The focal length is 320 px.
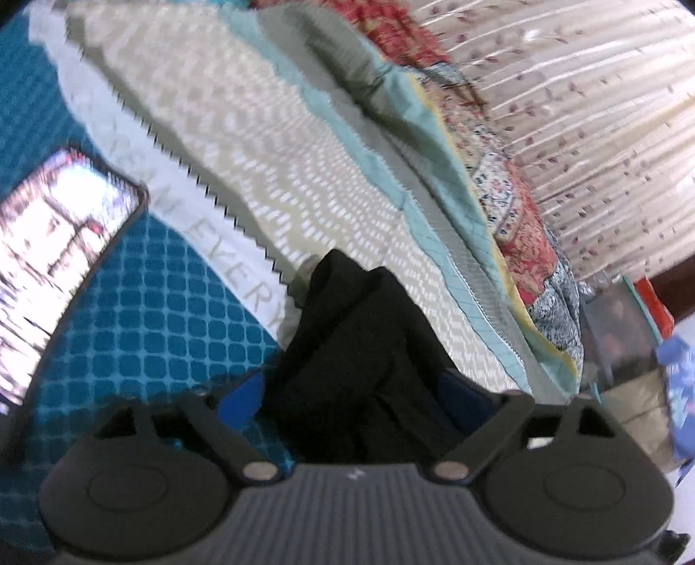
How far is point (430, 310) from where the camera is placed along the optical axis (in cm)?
39.0

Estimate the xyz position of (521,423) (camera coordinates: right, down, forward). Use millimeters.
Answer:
(44, 33, 73)

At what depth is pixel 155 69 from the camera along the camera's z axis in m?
0.189

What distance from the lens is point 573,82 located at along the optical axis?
850 mm

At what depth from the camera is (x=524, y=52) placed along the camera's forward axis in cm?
84.4

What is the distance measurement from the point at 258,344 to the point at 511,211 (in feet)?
2.266

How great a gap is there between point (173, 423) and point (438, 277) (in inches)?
17.11

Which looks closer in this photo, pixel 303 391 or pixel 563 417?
pixel 563 417

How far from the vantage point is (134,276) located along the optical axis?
5.19 inches

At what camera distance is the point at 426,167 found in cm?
59.3

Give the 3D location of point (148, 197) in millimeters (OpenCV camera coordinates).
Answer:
(-119, -58, 151)

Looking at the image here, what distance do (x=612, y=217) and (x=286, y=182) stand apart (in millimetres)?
1600

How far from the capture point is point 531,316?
0.821m

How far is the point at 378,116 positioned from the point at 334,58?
151mm

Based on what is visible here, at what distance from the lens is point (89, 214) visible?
117mm

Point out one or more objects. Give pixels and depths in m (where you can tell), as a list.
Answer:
- lit screen (57, 270)
- blue checked cover (165, 322): 0.136 m
- black pants (361, 348)

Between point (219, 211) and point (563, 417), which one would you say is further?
point (219, 211)

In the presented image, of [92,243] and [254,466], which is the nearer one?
[254,466]
